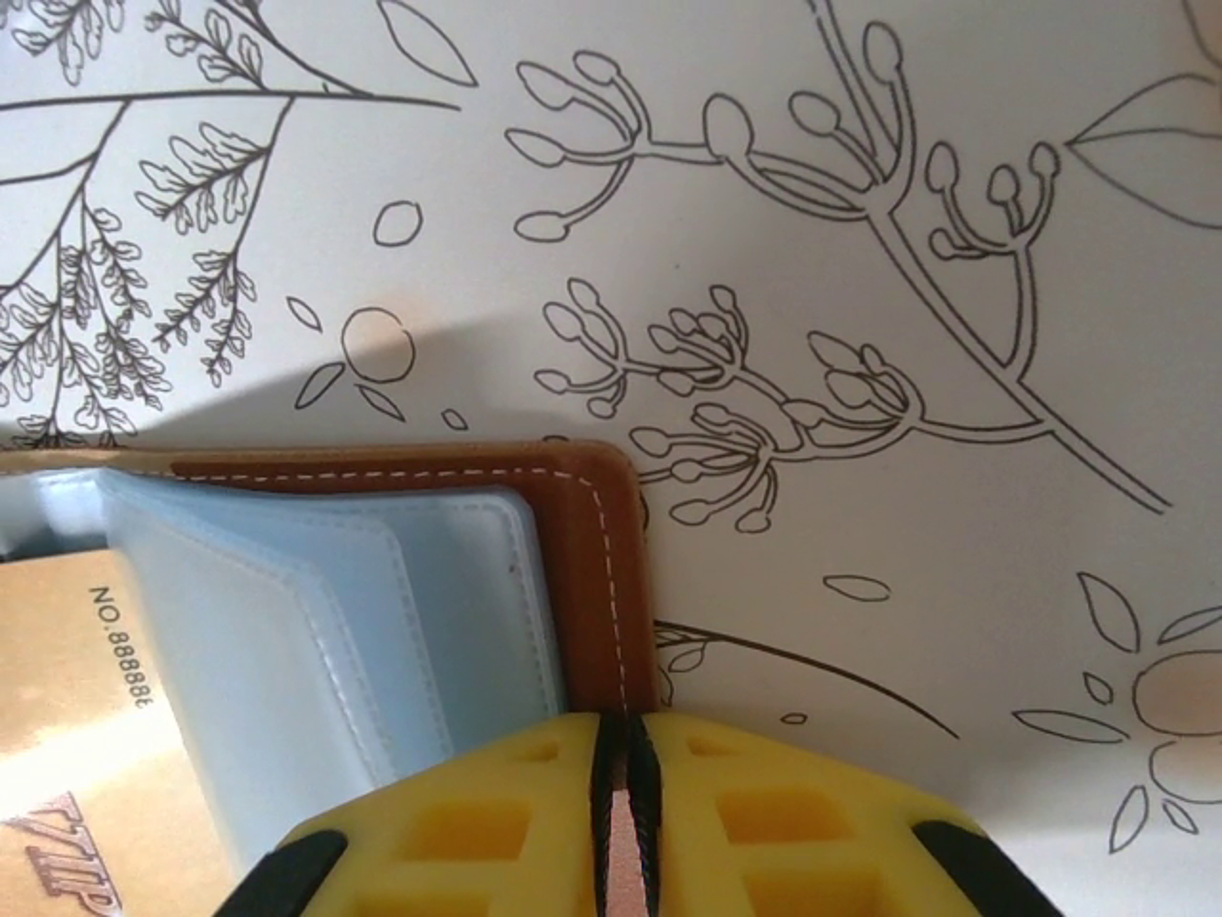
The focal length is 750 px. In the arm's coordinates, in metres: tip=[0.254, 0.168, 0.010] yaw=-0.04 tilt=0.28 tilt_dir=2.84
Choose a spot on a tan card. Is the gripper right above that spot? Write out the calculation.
Tan card: pixel (107, 831)
Going straight down, the gripper lands at: (626, 742)
Error right in the image ~ -0.080 m
Error up in the image ~ -0.026 m
Image right, in the arm's axes = (cos(yaw), sin(yaw)) = (cos(-0.04), sin(-0.04)) = (0.999, -0.040)
Image up, in the arm's axes = (-sin(yaw), cos(yaw)) = (0.040, 0.999)
Move = error right * image right + error up * image up = -0.080 * (0.999, -0.040) + (-0.026) * (0.040, 0.999) = (-0.081, -0.023) m
Target = tip + move = (0.254, 0.168) + (-0.081, -0.023) = (0.173, 0.145) m
Distance to move = sqrt((-0.081)**2 + (-0.023)**2) = 0.084 m
Lined up (within 0.02 m)? 0.084 >= 0.02, so no
